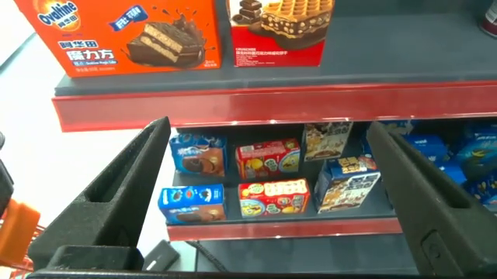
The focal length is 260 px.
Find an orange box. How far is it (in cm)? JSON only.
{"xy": [119, 37], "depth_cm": 23.9}
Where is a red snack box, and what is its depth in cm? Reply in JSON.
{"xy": [273, 198], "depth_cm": 53.3}
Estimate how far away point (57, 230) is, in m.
0.070
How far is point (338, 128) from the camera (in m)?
0.581
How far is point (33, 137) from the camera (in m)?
1.294
